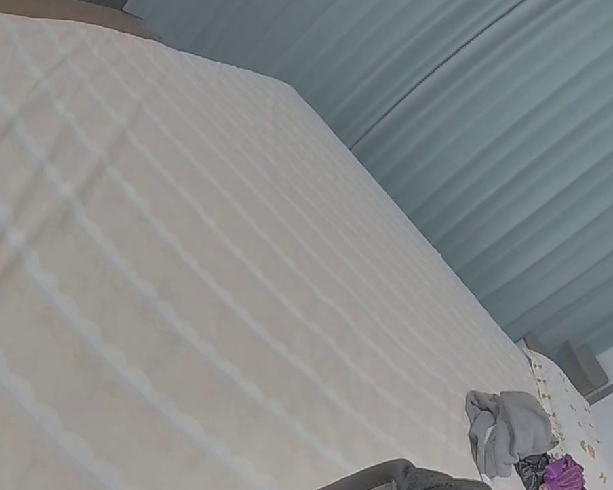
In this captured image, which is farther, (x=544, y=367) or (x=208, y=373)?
(x=544, y=367)

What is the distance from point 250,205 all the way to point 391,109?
1.183 m

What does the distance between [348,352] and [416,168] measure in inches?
49.67

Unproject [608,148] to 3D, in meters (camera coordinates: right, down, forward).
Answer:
(1.282, -0.502, 1.184)

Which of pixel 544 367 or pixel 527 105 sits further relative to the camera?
pixel 527 105

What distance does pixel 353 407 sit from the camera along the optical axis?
1.355ft

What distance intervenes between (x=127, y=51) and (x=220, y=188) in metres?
0.378

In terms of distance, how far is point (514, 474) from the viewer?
1.772 ft

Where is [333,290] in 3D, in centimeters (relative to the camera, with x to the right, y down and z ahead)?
(4.2, 7.3, 57.6)

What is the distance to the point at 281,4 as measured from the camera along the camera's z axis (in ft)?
5.243

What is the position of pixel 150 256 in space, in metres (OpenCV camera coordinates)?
(-0.167, 0.008, 0.379)

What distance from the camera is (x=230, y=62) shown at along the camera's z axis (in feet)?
5.806

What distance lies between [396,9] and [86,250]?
1.604 m

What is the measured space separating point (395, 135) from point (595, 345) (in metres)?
1.529

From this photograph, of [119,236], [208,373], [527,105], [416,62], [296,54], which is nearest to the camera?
[208,373]

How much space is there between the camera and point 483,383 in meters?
0.741

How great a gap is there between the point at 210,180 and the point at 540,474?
0.863 m

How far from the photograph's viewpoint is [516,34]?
1240mm

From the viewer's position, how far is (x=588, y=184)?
1257 mm

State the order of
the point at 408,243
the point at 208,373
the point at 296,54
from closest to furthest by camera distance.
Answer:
the point at 208,373, the point at 408,243, the point at 296,54

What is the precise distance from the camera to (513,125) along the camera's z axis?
1341 mm

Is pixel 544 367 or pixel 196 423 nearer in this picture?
pixel 196 423

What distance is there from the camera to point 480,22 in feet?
4.229
